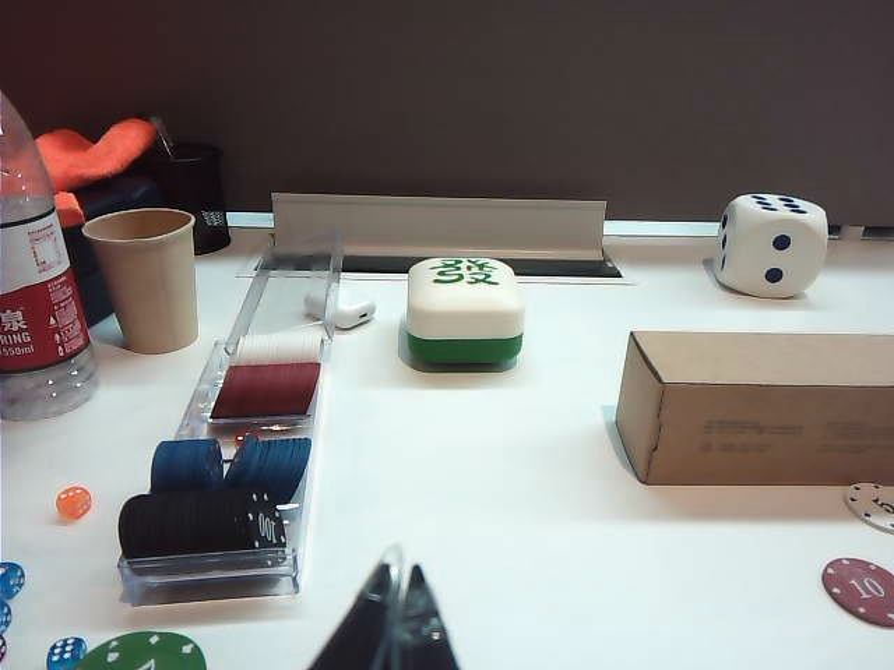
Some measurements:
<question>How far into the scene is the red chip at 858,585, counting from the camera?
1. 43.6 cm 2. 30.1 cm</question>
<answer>2.</answer>
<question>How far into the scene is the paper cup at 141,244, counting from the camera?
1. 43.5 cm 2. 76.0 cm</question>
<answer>1.</answer>
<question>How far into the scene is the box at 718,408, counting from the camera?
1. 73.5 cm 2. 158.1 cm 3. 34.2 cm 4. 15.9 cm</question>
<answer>3.</answer>
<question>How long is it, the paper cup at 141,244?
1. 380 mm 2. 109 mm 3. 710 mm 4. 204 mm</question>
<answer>2.</answer>
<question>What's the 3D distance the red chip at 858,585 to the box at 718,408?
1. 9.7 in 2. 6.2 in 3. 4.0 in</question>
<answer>3.</answer>
